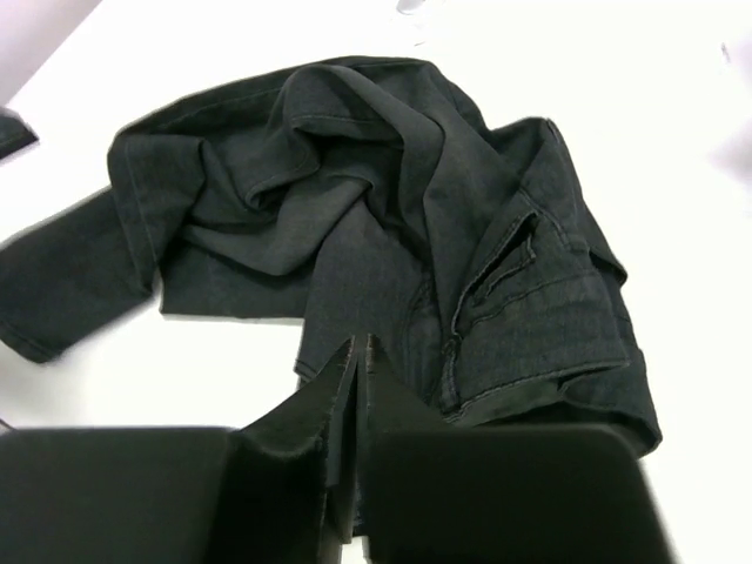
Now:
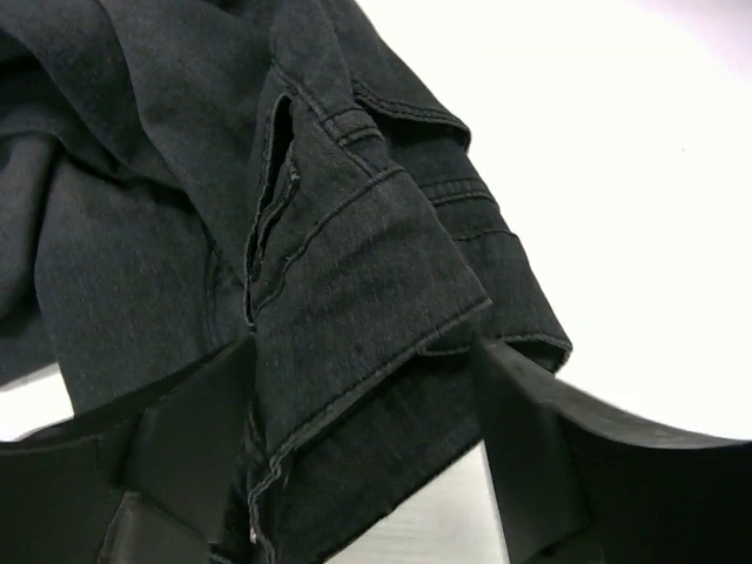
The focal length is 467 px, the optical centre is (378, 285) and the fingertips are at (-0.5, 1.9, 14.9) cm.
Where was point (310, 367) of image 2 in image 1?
[508, 359]
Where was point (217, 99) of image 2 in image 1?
[475, 198]
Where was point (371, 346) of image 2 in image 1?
[553, 358]
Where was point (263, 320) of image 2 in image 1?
[479, 328]
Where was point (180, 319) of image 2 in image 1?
[388, 320]
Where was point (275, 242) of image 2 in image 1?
[505, 287]
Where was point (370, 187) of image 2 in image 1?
[578, 275]
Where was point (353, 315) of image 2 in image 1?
[545, 339]
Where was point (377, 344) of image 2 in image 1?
[557, 358]
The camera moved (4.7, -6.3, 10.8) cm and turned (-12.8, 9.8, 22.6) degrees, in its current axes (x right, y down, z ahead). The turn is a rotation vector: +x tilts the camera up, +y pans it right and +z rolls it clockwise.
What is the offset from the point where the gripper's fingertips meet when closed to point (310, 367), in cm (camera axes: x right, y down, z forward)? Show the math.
Same point in image 1: (508, 359)
Lens distortion: small
Without the rotation = (508, 359) rotated by (12.8, -9.8, -22.6) degrees = (424, 217)
Disparity in y = 217 - 367 = -150 px
Pixels from centre = 217 - 285 = -68 px
Depth = (focal length * move down - pixels from centre * move ahead) / disparity = (467 * (-6.3) - (-68) * 10.8) / (-150) = (-2942.1 - (-734.4)) / (-150) = -2207.7 / (-150) = 14.7 cm
Right of the camera = (x - centre x) * depth / focal length = (310 - 378) * 14.7 / 467 = -2.1 cm
Down from the camera = (y - centre y) * depth / focal length = (367 - 285) * 14.7 / 467 = 2.6 cm
Offset = (right, down, depth) - fingertips = (-2.1, 2.6, 14.7) - (-0.5, 1.9, 14.9) = (-1.6, 0.7, -0.2) cm
If I closed now, would that point be between the fingertips? yes
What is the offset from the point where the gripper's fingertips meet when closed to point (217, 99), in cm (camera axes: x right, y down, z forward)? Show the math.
Same point in image 1: (475, 198)
Lens distortion: small
Without the rotation = (475, 198) rotated by (12.8, -9.8, -22.6) degrees = (335, 70)
Disparity in x = 335 - 217 = 118 px
Pixels from centre = 335 - 378 = -43 px
Depth = (focal length * move right - pixels from centre * move ahead) / disparity = (467 * 4.7 - (-43) * 10.8) / 118 = (2194.9 - (-464.4)) / 118 = 2659.3 / 118 = 22.5 cm
Right of the camera = (x - centre x) * depth / focal length = (217 - 378) * 22.5 / 467 = -7.8 cm
Down from the camera = (y - centre y) * depth / focal length = (99 - 285) * 22.5 / 467 = -9.0 cm
Offset = (right, down, depth) - fingertips = (-7.8, -9.0, 22.5) - (-0.5, 1.9, 14.9) = (-7.3, -10.9, 7.6) cm
If I closed now, would that point be between the fingertips? no
